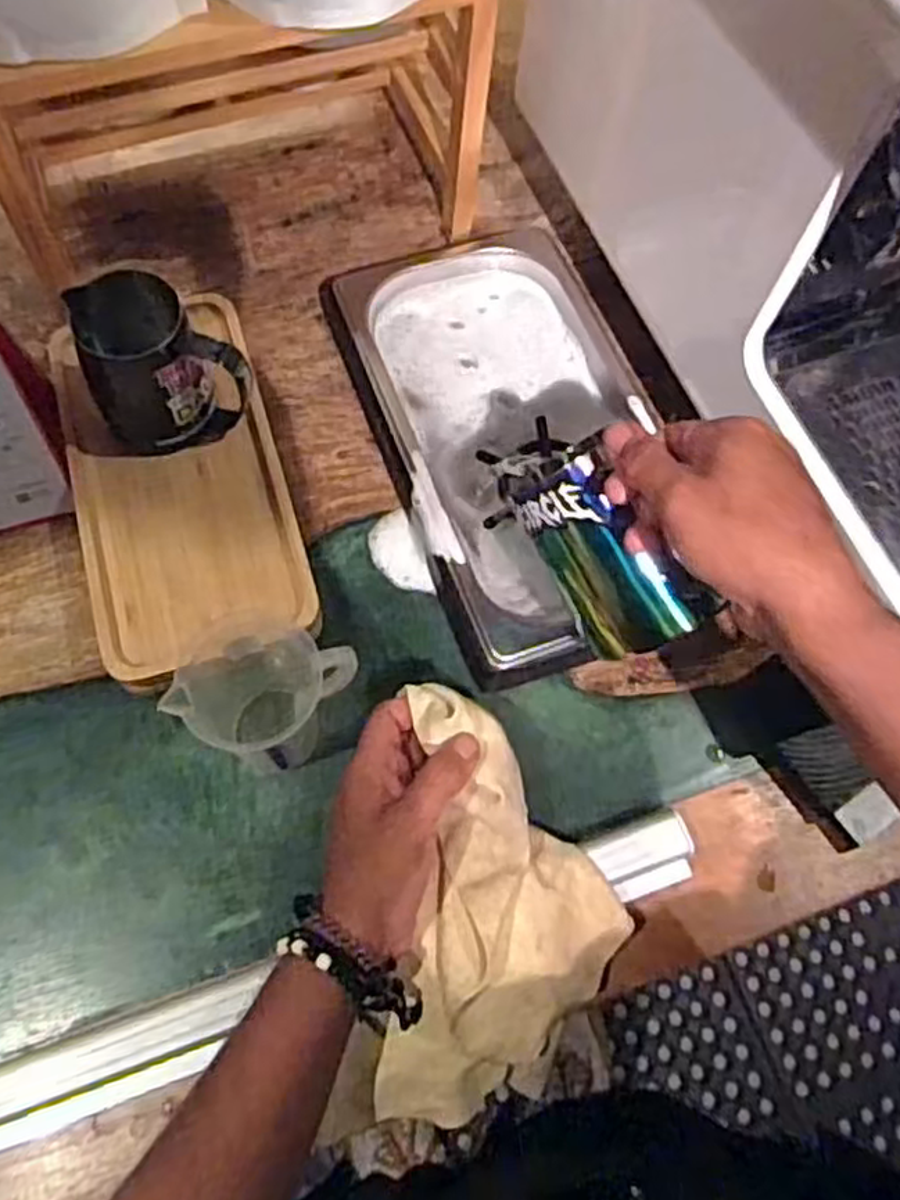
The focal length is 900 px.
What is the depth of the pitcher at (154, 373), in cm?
58.5
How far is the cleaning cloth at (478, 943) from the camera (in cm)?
50.0
